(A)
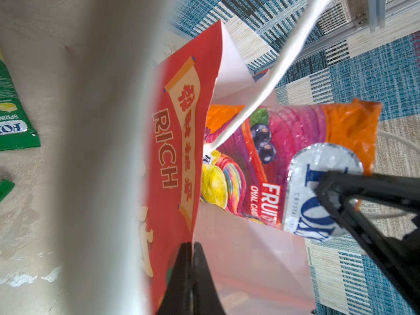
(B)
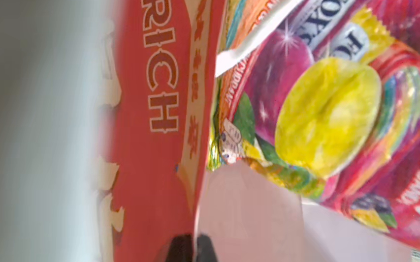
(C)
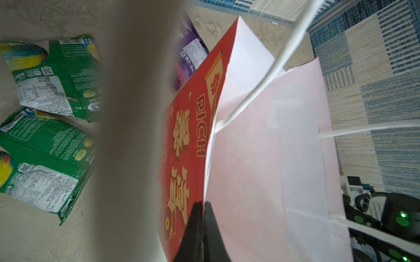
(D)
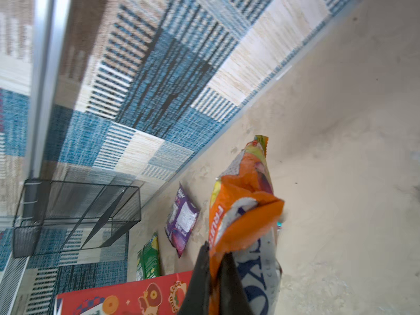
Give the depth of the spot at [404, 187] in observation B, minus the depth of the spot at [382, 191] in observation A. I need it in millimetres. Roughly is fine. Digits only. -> 24
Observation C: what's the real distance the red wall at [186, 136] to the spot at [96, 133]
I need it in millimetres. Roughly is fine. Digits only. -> 247
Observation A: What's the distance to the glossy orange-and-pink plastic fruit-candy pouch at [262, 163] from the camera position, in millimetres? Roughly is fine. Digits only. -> 121
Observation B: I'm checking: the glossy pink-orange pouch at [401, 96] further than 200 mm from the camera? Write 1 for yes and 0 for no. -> 0
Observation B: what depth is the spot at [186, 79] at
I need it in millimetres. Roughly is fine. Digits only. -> 112
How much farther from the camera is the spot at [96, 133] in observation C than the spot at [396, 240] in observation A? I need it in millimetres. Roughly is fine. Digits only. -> 169
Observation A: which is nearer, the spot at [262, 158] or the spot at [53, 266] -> spot at [262, 158]
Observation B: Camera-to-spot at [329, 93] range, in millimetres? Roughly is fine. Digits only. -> 123
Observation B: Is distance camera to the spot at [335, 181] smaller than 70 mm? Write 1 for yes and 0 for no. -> 0
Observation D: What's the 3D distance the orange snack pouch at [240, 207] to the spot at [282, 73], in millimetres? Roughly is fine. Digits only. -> 401
